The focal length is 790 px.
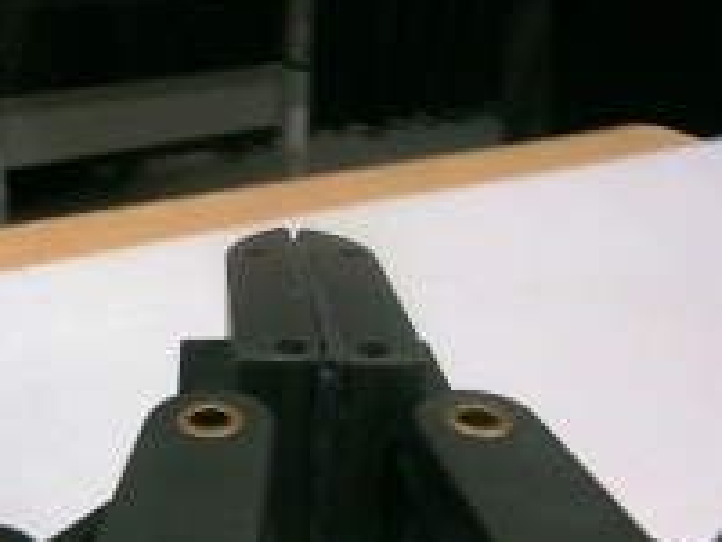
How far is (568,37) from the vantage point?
5.122 feet

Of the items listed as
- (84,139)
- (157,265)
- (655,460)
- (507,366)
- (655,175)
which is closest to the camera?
(655,460)

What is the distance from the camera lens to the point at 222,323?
376 mm

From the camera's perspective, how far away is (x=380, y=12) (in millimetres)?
2518

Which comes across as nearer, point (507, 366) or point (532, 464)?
point (532, 464)

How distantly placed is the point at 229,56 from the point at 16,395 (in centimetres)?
213.6

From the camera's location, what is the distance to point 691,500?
29.6 centimetres

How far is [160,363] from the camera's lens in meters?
0.342

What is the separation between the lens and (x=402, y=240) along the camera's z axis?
48.0 cm

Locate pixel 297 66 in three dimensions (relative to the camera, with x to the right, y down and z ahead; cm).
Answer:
(-16.6, -50.6, 199.8)

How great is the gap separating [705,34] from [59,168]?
5.023 ft

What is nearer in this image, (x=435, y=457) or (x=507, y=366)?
(x=435, y=457)

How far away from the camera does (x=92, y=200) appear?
2.018 meters

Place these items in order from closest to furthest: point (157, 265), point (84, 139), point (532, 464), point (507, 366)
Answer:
point (532, 464)
point (507, 366)
point (157, 265)
point (84, 139)

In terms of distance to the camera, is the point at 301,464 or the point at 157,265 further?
the point at 157,265

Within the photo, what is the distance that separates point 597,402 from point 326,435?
28.2cm

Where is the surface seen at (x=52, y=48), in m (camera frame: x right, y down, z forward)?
(-0.855, -0.616, 2.112)

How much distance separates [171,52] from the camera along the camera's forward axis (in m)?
2.249

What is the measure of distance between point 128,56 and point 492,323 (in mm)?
2047

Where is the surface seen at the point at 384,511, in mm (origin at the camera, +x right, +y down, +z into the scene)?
(2, 27, 88)

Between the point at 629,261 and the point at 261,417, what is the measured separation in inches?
17.06

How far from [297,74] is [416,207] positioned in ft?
5.072

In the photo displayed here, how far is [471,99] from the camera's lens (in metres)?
2.748
